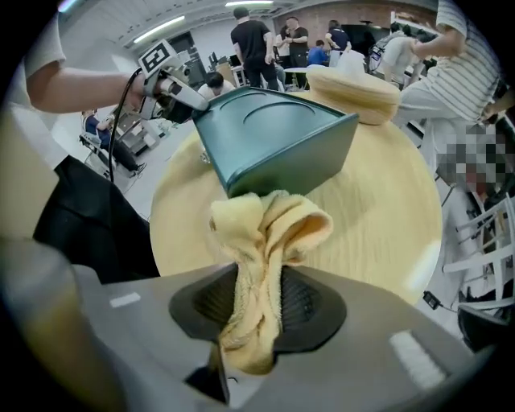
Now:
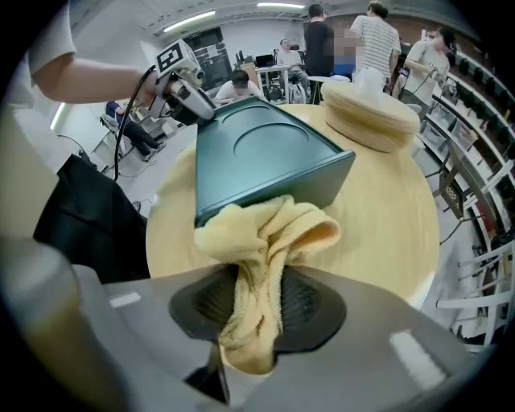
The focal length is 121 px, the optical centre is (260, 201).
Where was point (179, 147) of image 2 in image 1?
[165, 155]
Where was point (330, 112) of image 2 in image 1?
[317, 95]
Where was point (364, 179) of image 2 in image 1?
[362, 148]
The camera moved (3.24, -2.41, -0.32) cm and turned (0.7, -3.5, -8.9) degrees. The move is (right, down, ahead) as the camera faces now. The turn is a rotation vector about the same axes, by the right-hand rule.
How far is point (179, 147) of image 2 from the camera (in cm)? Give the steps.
Match in image 1: (165, 155)
Lens distortion: too large to triangulate
Depth ≈ 195.0 cm
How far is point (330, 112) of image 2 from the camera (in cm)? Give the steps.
Match in image 1: (317, 95)
Lens distortion: too large to triangulate
Depth ≈ 20.9 cm
